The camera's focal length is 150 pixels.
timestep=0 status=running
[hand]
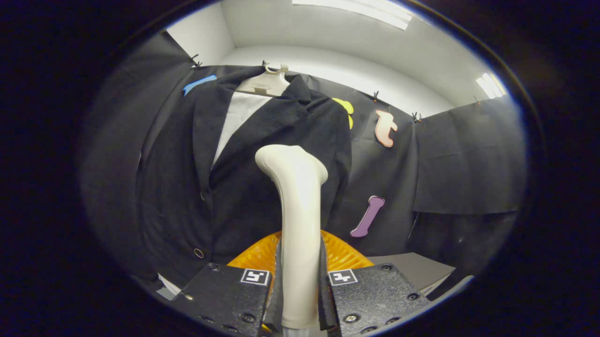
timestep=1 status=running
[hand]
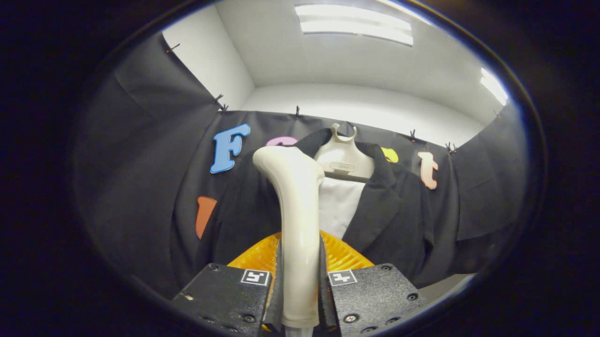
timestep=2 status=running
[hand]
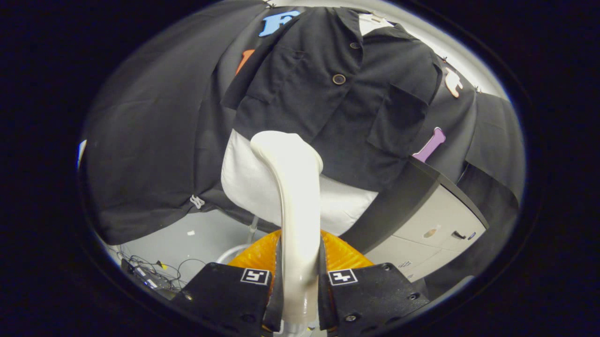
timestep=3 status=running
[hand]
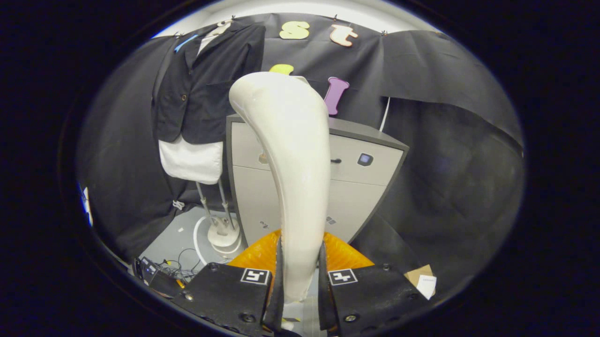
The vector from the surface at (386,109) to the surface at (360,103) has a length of 8 in.
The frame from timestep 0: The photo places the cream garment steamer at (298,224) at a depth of 4 in.
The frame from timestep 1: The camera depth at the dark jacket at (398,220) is 8 in.
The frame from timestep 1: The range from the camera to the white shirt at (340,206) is 8 in.
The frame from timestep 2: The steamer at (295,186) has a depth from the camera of 5 in.
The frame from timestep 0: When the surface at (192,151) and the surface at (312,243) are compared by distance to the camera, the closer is the surface at (312,243).
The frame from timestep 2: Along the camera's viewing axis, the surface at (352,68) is 8 in out.
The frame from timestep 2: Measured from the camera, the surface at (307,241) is 4 in away.
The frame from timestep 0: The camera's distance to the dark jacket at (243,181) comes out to 8 in.
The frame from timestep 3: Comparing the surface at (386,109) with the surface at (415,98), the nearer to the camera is the surface at (415,98).
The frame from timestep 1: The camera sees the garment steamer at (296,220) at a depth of 4 in.
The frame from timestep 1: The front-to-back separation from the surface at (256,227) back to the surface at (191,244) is 14 in.
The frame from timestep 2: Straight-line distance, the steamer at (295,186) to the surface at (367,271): 4 in.
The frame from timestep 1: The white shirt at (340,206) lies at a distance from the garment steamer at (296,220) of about 5 in.
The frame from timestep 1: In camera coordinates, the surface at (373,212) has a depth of 7 in.
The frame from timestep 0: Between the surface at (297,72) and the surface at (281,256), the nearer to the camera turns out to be the surface at (281,256).
